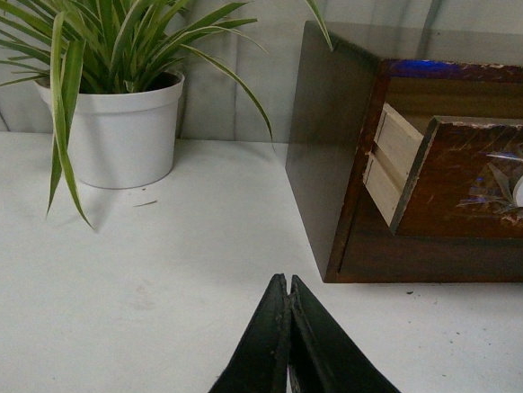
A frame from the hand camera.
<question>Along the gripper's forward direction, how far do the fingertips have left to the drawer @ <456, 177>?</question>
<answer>11.4 cm</answer>
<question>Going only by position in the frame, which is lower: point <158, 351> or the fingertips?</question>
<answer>point <158, 351></answer>
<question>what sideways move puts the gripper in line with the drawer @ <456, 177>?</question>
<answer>11.3 cm to the right</answer>
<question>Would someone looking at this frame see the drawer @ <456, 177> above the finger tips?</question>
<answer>yes</answer>
